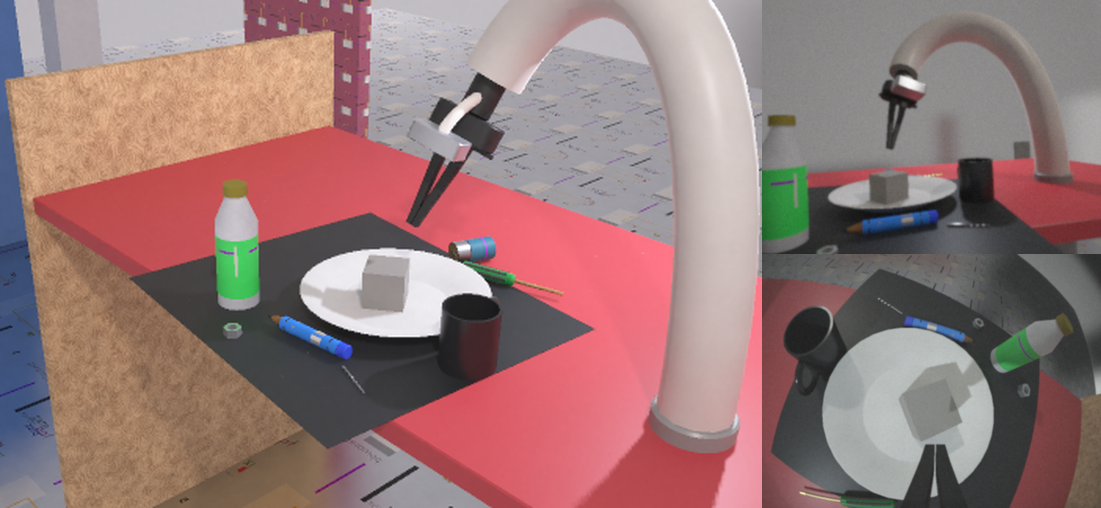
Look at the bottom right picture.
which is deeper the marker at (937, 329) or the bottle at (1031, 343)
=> the marker
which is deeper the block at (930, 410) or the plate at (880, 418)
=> the plate
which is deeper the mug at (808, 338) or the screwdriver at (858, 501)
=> the mug
